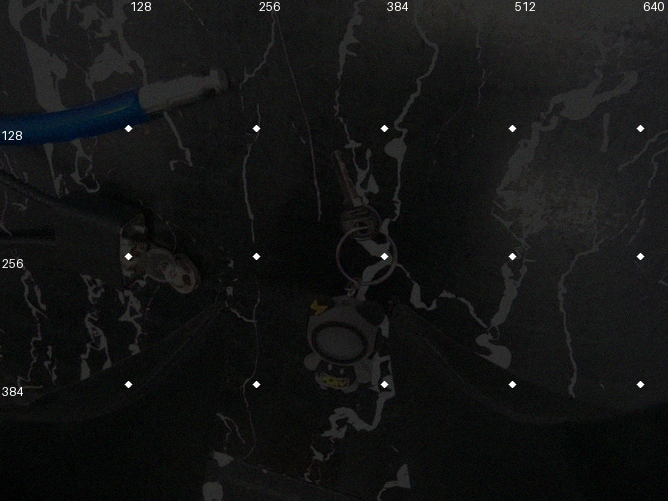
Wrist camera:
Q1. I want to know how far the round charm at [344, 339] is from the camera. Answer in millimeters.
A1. 170mm

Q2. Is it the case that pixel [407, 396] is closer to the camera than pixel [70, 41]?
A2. yes

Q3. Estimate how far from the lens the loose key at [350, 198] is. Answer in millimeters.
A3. 168mm

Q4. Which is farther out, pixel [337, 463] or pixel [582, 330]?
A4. pixel [337, 463]

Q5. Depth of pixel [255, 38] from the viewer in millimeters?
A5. 152mm

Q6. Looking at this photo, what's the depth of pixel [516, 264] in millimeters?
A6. 164mm

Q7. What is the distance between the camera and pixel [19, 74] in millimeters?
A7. 177mm

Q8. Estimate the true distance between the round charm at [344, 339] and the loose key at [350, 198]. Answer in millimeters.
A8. 53mm

